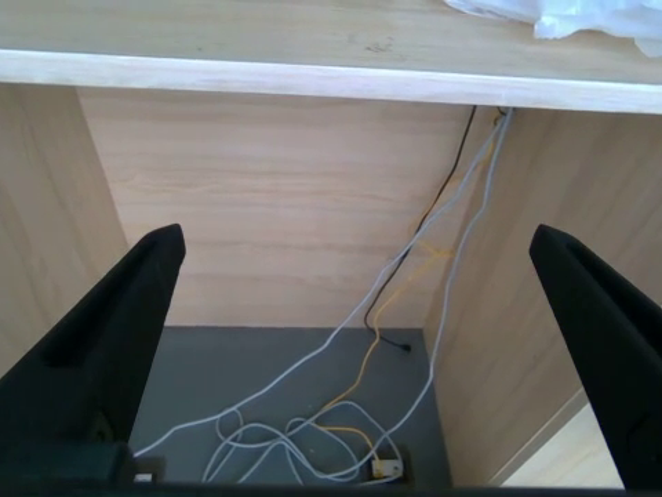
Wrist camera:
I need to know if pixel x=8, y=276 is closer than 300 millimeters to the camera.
No.
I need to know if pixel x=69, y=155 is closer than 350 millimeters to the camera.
No.
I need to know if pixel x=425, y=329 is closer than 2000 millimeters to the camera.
Yes.
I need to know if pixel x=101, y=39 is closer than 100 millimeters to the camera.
No.
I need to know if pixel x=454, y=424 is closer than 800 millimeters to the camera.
No.
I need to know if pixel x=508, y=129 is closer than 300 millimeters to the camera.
No.
